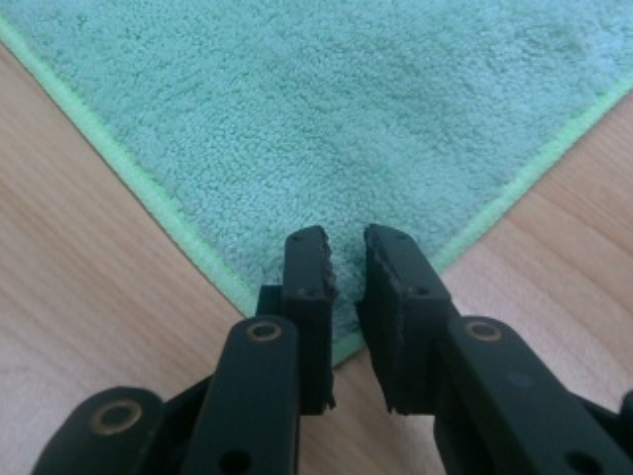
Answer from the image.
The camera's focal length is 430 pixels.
Let me know the depth of the spot at pixel 165,260.
11.8cm
distance camera the spot at pixel 101,192
12.5cm
In this picture, how far from the camera is the spot at pixel 12,266?
11.8cm
How far off is the spot at pixel 295,212 from the spot at pixel 165,260?
4.1cm
What's the as-the-crow-flies distance from the spot at pixel 145,349 to the spot at pixel 588,268?
12.0cm
From the camera, how far is the spot at pixel 295,212?
10.4cm
Let me know the depth of the spot at pixel 145,349.
11.1cm
what's the real distance the spot at pixel 359,390 to the spot at pixel 101,192
9.1cm
